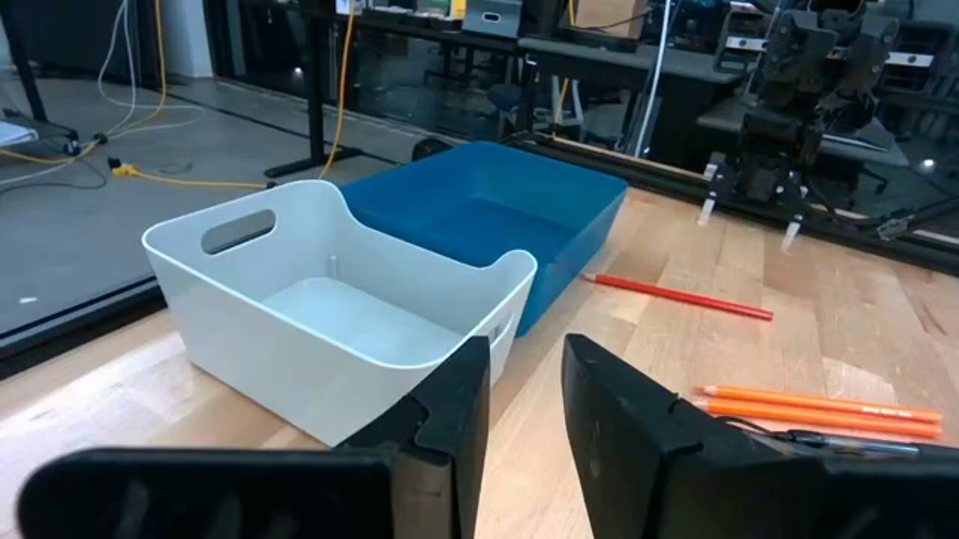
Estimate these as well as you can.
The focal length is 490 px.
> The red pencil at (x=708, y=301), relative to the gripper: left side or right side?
Right
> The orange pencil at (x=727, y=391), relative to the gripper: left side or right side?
Right
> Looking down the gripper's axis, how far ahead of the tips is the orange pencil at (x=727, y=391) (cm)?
18.6 centimetres
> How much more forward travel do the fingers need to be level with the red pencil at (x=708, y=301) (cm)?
30.6 centimetres
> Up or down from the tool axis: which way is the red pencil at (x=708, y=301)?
Down
